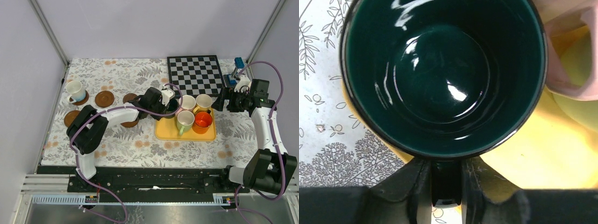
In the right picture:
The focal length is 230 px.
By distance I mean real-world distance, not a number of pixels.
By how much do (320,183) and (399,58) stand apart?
12.8 centimetres

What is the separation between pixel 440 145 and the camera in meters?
0.112

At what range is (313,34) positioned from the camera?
0.181 metres

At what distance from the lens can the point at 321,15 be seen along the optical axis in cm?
18.1

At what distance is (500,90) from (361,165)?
0.416ft

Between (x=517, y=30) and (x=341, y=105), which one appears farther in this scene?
(x=341, y=105)

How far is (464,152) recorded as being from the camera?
100mm

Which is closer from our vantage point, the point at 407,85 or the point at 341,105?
the point at 407,85

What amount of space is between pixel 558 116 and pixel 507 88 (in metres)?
0.087

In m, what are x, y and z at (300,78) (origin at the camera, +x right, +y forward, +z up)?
(-0.115, 0.182, 0.026)

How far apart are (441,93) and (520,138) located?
3.35 inches

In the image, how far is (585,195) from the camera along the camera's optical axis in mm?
33

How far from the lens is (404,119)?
13.2 centimetres

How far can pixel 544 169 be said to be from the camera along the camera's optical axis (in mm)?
190

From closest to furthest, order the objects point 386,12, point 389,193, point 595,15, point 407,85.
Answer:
point 389,193
point 595,15
point 386,12
point 407,85

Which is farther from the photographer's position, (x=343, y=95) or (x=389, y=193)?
(x=343, y=95)

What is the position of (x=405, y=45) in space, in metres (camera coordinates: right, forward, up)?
(-0.024, 0.133, 0.037)

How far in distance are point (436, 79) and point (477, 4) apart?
46 millimetres

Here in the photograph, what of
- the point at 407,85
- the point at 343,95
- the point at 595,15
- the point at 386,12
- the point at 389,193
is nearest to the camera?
the point at 389,193

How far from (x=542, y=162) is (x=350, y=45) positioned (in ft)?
0.541

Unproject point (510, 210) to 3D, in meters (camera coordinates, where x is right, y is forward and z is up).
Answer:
(0.010, 0.035, -0.015)

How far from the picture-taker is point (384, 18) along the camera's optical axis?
0.111 m

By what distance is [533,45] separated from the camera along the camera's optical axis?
0.105 meters
